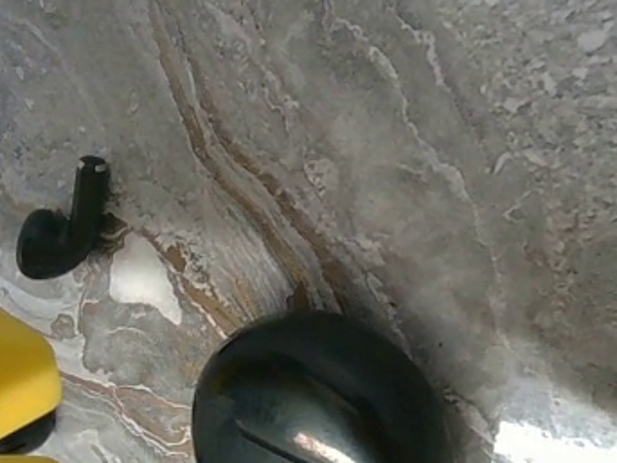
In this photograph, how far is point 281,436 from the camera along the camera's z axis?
0.118 m

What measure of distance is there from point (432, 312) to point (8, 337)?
7.3 cm

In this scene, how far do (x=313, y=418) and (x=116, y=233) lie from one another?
0.219 feet

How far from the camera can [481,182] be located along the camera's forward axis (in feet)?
0.347

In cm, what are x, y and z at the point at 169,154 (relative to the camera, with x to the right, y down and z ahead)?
(-2.7, -1.5, 14.1)

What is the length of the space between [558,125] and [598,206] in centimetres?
1.3

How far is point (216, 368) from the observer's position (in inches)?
5.07

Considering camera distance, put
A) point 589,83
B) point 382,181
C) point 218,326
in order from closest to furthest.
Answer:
point 589,83 → point 382,181 → point 218,326

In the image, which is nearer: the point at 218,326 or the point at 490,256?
the point at 490,256

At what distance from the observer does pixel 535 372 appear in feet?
0.353

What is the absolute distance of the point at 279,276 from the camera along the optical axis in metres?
0.132

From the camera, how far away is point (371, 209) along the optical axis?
11.8 cm

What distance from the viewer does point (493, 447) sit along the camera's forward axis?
11.5cm

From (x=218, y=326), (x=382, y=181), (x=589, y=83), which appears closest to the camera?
(x=589, y=83)

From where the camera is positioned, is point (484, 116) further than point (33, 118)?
No

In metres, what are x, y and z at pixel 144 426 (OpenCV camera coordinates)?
(-0.038, 0.046, 0.166)

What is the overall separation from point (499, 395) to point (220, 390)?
49 millimetres

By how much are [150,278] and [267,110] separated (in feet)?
0.162

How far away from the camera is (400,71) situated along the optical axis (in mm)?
109

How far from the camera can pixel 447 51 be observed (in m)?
0.104

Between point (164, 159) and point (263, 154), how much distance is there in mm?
25

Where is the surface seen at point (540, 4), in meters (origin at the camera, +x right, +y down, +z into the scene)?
(0.032, -0.031, 0.095)

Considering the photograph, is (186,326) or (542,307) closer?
(542,307)
